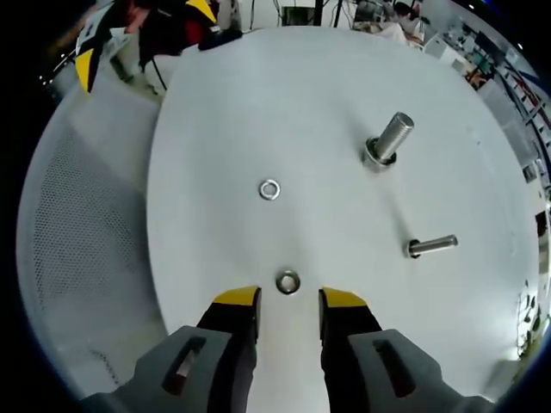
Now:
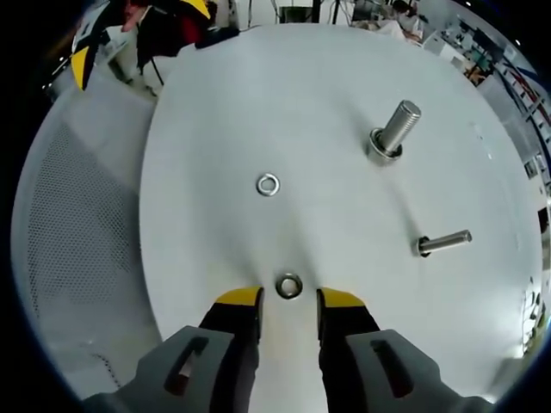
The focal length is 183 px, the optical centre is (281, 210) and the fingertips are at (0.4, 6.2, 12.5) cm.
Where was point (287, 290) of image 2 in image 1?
[286, 286]
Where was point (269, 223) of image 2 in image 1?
[270, 225]
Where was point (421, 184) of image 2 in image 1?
[414, 190]
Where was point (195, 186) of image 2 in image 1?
[200, 189]
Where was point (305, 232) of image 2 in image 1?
[303, 234]
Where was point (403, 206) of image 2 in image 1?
[396, 211]
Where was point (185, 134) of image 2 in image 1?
[190, 139]
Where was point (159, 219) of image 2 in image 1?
[166, 220]
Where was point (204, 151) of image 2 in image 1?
[208, 156]
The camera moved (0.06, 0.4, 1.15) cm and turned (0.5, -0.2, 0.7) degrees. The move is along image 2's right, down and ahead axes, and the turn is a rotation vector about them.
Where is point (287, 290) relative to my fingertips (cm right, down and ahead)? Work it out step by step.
In image 1: (286, 286)
Lens distortion: small
With the camera's turn undone = (286, 286) rotated by (-0.5, 0.2, -0.7) degrees = (288, 288)
Disparity in y = 288 - 290 = -2 px, too small to triangulate
Estimated depth: about 11.8 cm
Right of the camera: about 0.4 cm
Down from the camera: about 5.6 cm
From the fingertips = (right, down, depth) - fingertips = (0.4, 5.6, 11.8) - (0.4, 6.2, 12.5) = (0.0, -0.6, -0.7) cm
If I closed now, would that point be between the fingertips? yes
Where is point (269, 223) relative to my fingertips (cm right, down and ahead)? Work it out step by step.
In image 1: (270, 225)
Lens distortion: small
With the camera's turn undone = (270, 225) rotated by (-0.5, 0.2, -0.7) degrees = (271, 227)
Disparity in y = 227 - 223 = 4 px, too small to triangulate
Estimated depth: about 13.3 cm
Right of the camera = (x - centre x) * depth / focal length = (269 - 281) * 13.3 / 183 = -0.9 cm
Down from the camera = (y - centre y) * depth / focal length = (223 - 210) * 13.3 / 183 = 0.9 cm
From the fingertips = (right, down, depth) - fingertips = (-0.9, 0.9, 13.3) - (0.4, 6.2, 12.5) = (-1.3, -5.3, 0.8) cm
If I closed now, would that point be between the fingertips? no
